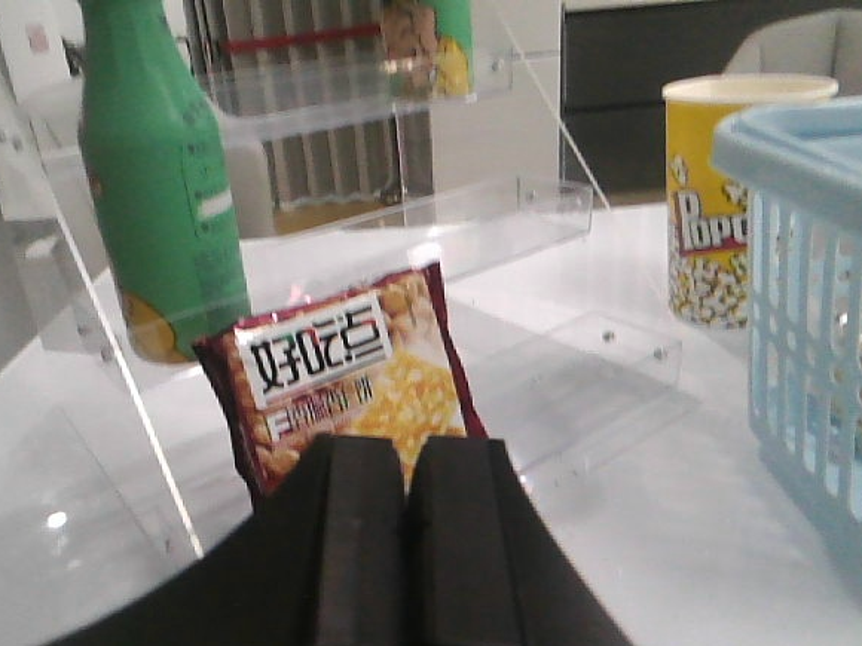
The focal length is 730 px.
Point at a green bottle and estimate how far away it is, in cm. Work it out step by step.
Location: (156, 178)
Edges: (91, 191), (224, 160)
Size in pixels = √((224 − 91)² + (191 − 160)²) = 137 px
True size ≈ 6.3 cm
Distance = focal length × true size ÷ size in pixels = 730 × 6.3 ÷ 137 = 33.6 cm
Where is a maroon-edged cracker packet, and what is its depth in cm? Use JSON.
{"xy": [350, 377], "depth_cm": 36.8}
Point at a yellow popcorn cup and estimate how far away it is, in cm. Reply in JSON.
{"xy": [721, 195], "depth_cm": 54.4}
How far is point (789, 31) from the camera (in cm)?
150.0
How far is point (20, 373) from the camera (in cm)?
61.4
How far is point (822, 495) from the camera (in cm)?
36.3
